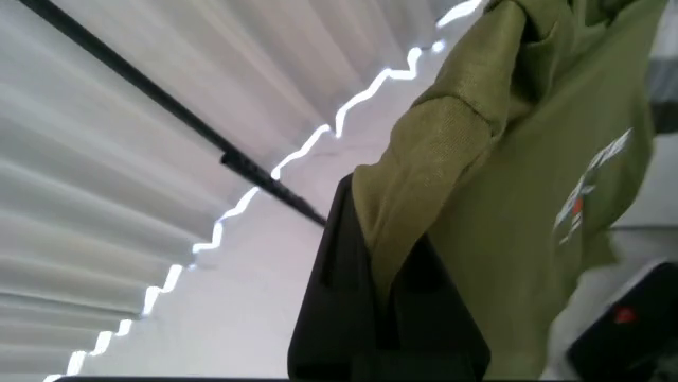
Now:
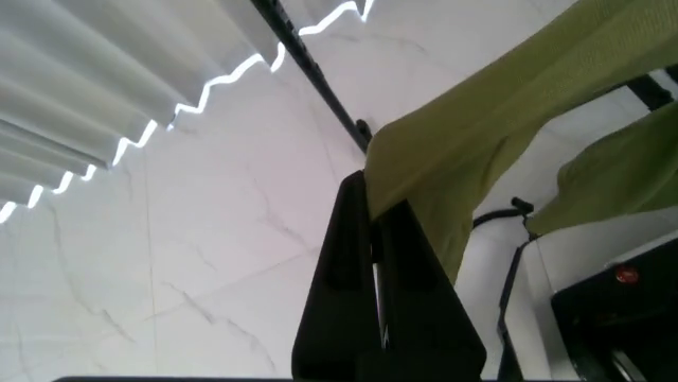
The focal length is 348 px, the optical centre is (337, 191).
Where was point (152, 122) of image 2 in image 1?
[174, 266]
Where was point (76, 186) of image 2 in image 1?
[116, 343]
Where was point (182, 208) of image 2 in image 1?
[213, 342]
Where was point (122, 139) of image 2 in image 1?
[149, 288]
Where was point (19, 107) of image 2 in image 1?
[60, 284]
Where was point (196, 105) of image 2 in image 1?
[210, 241]
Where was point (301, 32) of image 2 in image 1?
[289, 158]
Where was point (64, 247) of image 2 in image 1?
out of view
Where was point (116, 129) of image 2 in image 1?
[142, 281]
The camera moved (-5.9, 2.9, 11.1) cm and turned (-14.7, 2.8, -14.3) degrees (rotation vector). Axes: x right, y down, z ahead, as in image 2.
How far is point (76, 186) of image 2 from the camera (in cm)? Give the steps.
Same point in image 1: (116, 343)
Lens distortion: small
Without the rotation = (116, 343) rotated by (14.7, -2.8, 14.3) degrees = (85, 191)
Shift in x = 85 - 76 = 9 px, too small to triangulate
Depth by eye ≈ 159.4 cm
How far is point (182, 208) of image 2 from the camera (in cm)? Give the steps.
Same point in image 1: (213, 342)
Lens distortion: small
Without the rotation = (213, 342) rotated by (14.7, -2.8, 14.3) degrees = (180, 213)
Shift in y = 213 - 208 = 5 px, too small to triangulate
Depth by eye ≈ 133.3 cm
